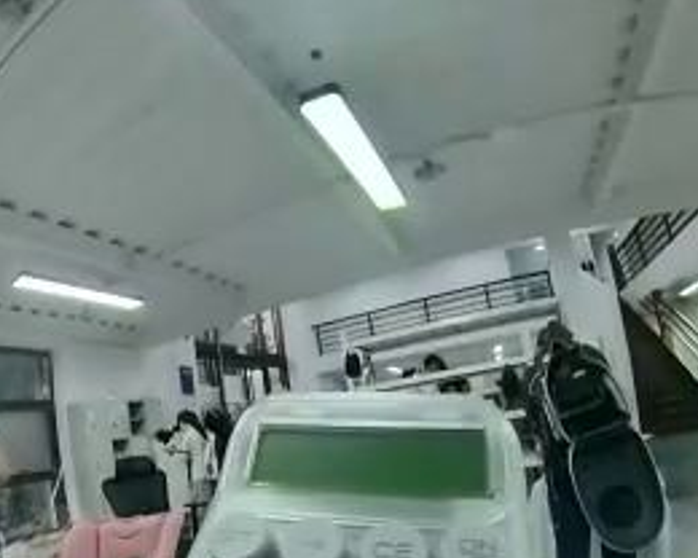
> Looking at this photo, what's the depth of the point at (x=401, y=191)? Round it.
2.7 metres
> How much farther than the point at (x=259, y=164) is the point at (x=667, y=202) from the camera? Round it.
0.6 metres
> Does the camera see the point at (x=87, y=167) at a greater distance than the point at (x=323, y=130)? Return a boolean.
true
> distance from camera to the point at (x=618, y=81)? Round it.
2.3 metres
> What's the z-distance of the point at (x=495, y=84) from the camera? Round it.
2.4 metres
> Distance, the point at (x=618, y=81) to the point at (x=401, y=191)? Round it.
1.6 metres
